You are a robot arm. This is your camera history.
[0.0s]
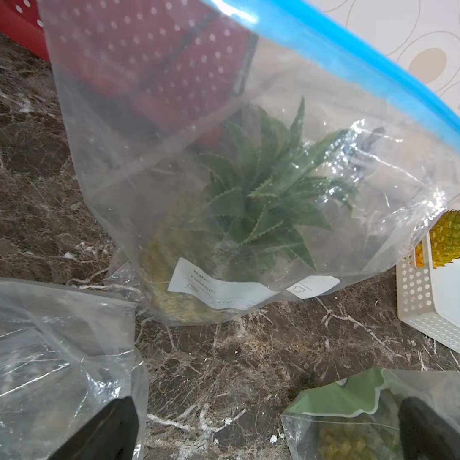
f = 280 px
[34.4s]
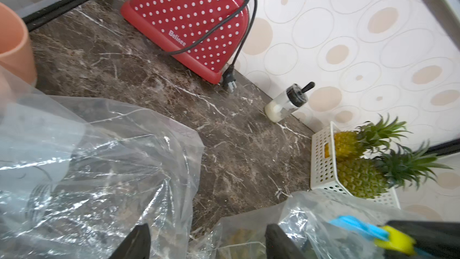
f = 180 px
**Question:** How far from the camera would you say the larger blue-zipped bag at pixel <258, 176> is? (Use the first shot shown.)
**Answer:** 12.9 cm

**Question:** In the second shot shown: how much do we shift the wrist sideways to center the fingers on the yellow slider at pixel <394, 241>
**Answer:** right by 9.0 cm

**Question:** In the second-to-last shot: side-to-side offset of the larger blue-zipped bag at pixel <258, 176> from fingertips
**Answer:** left by 0.3 cm

